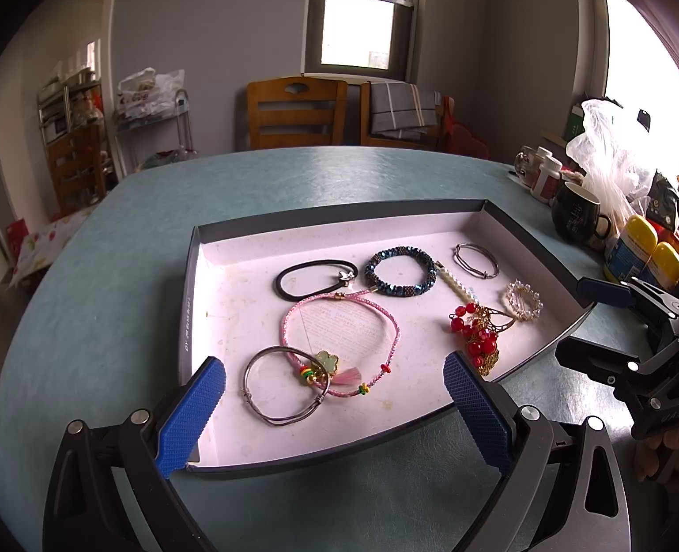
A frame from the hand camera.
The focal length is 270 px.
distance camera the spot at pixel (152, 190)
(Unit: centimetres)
Approximately 33.7 centimetres
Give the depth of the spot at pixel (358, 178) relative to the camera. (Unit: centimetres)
Approximately 37.5 centimetres
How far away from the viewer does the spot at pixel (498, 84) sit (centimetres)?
Approximately 89.2 centimetres
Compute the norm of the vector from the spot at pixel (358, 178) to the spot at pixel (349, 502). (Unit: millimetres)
Approximately 374 millimetres
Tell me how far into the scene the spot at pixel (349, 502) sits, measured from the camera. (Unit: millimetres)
Approximately 96 millimetres
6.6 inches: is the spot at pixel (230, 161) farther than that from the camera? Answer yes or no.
Yes
